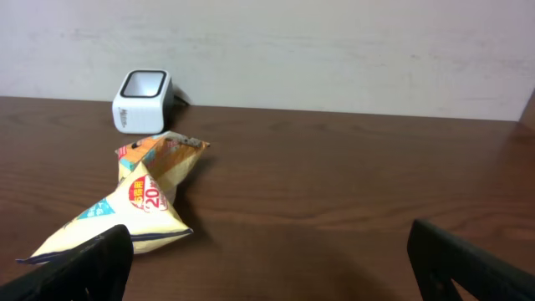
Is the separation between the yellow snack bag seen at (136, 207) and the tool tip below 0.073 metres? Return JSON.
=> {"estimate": false}
